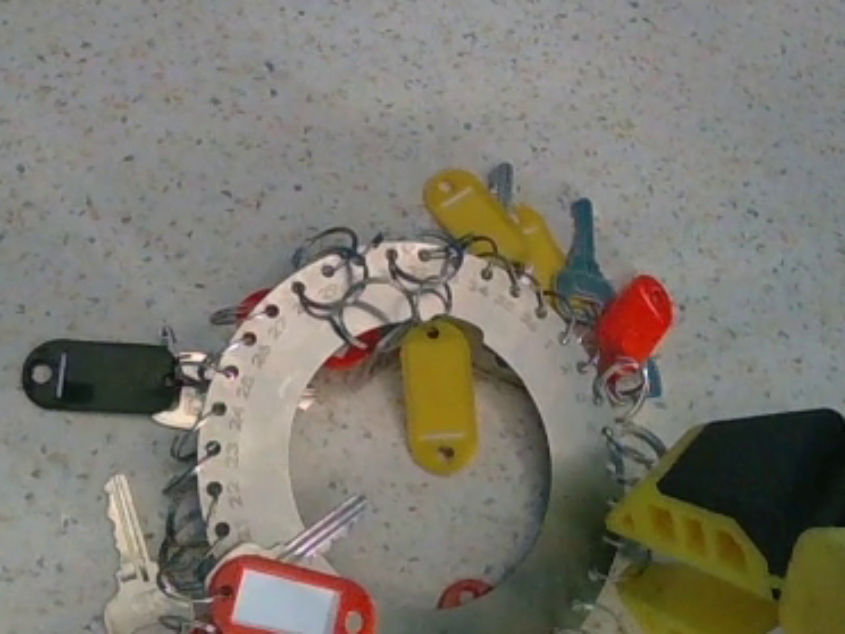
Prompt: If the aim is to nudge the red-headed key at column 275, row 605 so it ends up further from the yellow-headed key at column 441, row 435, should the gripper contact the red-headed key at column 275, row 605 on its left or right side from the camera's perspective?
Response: right

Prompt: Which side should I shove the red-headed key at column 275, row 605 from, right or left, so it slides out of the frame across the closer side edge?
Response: right

